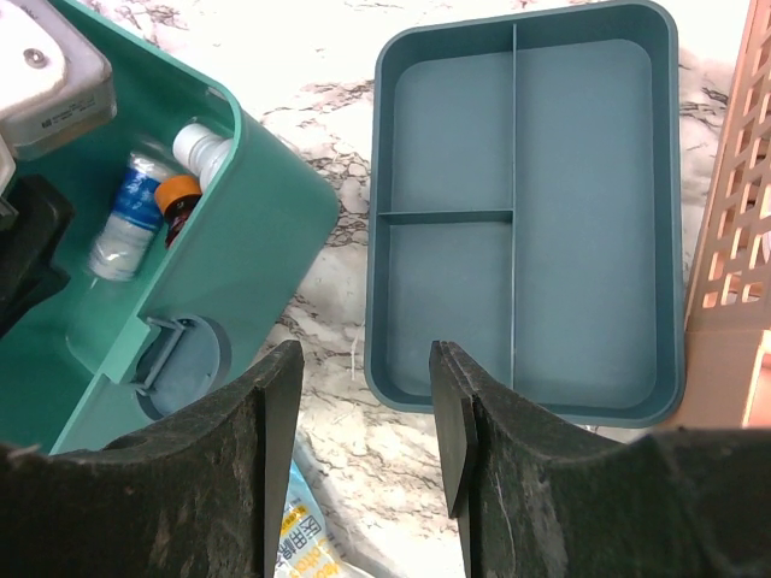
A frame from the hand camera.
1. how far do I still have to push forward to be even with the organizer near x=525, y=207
125 millimetres
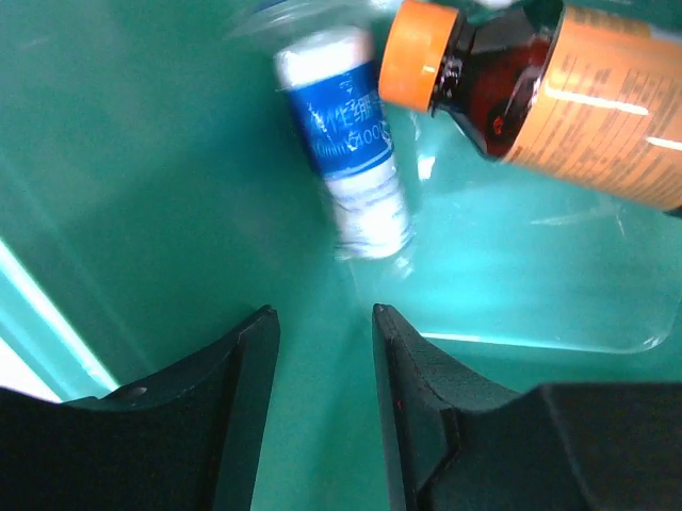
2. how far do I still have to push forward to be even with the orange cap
38 millimetres
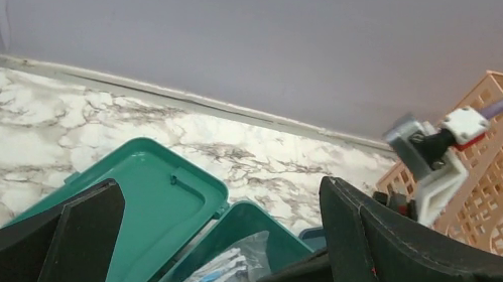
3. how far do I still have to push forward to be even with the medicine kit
104 millimetres
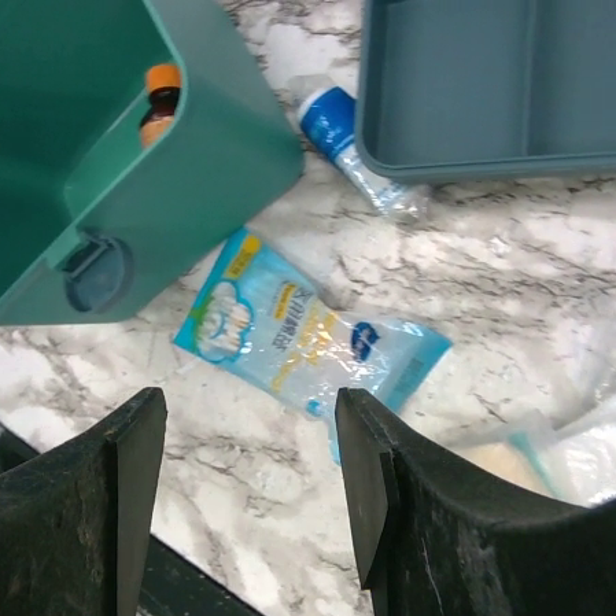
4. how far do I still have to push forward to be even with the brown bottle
273 millimetres
